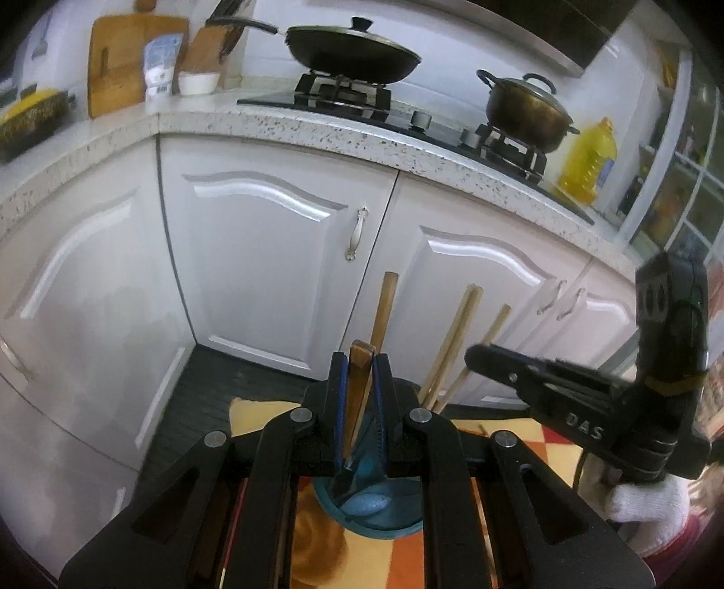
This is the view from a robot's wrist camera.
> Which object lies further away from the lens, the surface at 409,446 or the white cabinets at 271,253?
The white cabinets at 271,253
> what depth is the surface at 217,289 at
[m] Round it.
0.61 m
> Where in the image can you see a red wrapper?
I'd need a view that shows the red wrapper, and this one doesn't.
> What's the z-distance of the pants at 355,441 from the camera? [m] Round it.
This photo doesn't show any pants.
